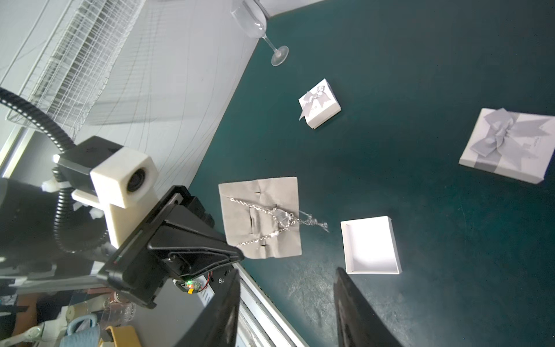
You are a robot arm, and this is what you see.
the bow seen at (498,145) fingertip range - 31.8 centimetres
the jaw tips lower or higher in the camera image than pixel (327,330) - higher
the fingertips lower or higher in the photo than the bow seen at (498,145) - lower
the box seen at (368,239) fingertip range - 26.0 centimetres
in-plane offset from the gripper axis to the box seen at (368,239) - right: 13.5 centimetres, then down: 14.2 centimetres
